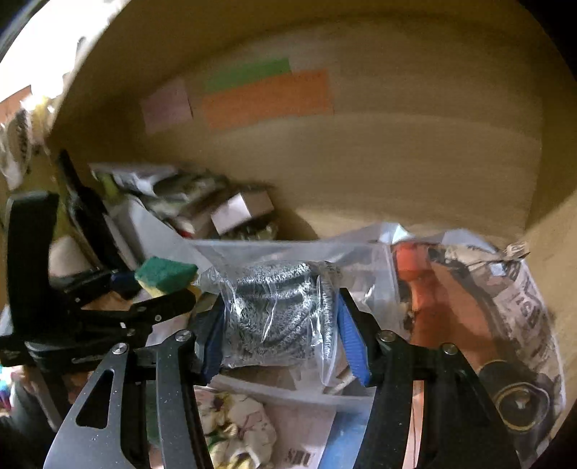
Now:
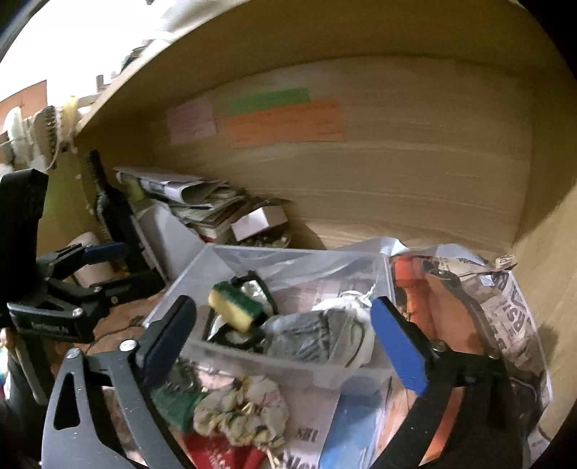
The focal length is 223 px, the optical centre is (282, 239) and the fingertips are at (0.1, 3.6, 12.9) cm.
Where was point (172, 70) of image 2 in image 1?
[130, 48]
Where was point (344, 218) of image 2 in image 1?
[338, 203]
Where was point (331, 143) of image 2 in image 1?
[319, 117]
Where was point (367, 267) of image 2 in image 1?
[366, 257]
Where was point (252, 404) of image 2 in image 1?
[235, 426]
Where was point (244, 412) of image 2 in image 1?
[227, 434]
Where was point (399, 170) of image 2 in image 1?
[398, 146]
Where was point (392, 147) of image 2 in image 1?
[389, 119]
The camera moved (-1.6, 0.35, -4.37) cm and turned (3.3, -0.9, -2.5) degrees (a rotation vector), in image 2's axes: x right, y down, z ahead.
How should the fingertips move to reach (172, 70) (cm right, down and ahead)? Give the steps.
Same point in image 1: (130, 48)
Lens distortion: too large to triangulate
Depth ≈ 17.0 cm
Right of the camera ≈ -12.1 cm
Down from the camera ≈ -18.5 cm
From the fingertips = (right, down, depth) - fingertips = (-12.1, -18.5, 17.0) - (0.1, 3.6, 12.9) = (-12.2, -22.1, 4.1) cm
If I closed now, would that point be between the fingertips? no
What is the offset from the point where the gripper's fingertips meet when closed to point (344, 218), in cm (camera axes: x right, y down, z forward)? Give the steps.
Same point in image 1: (338, 203)
Lens distortion: small
Without the rotation = (338, 203) rotated by (-3.3, 0.9, 2.5) degrees = (343, 218)
Parallax in x = 343 - 344 = -1 px, too small to triangulate
Depth ≈ 36.8 cm
Right of the camera ≈ 10.4 cm
Down from the camera ≈ -3.4 cm
From the fingertips = (right, down, depth) - fingertips = (10.4, -3.4, 36.8) - (0.1, 3.6, 12.9) = (10.3, -7.0, 23.9) cm
If I closed now, would that point be between the fingertips? no
